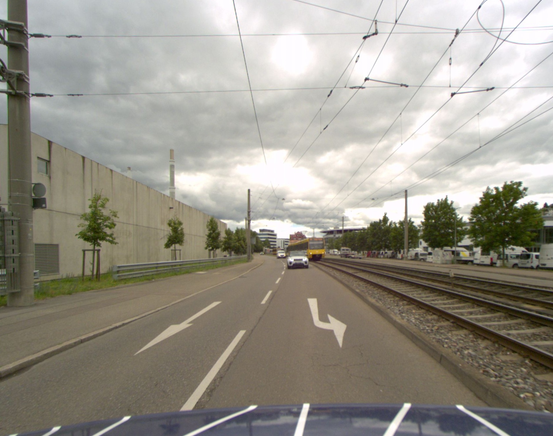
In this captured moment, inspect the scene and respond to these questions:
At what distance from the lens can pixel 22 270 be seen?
8866mm

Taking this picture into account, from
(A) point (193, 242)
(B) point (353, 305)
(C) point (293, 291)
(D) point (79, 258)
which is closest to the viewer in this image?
(B) point (353, 305)

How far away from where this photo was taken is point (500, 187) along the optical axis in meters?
26.8

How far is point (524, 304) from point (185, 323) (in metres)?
9.22

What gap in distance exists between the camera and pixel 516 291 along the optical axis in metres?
9.74

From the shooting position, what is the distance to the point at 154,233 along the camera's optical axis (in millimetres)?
29328

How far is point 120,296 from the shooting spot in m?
11.6

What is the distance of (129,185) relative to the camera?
2522 centimetres

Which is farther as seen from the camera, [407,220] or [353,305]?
[407,220]

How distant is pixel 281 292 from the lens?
11.7 metres

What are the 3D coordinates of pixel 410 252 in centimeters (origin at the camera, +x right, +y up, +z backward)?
(2469, -626, -5199)

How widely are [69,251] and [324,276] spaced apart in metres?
14.6

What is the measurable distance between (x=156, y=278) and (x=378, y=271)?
13.8 meters

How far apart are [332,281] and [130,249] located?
57.7ft

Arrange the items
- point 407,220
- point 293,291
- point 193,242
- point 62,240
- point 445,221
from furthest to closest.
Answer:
point 407,220
point 193,242
point 445,221
point 62,240
point 293,291

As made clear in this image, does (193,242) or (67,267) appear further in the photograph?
(193,242)

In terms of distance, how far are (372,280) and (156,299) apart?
9.77m

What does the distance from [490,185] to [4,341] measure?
3204 cm

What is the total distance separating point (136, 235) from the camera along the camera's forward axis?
25.8 m

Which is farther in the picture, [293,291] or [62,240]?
[62,240]

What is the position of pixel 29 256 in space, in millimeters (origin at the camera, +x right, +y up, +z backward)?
(-6830, -1155, -9094)

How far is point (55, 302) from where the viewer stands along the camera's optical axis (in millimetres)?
10164

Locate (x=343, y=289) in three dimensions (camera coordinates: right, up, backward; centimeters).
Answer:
(267, -280, -1118)
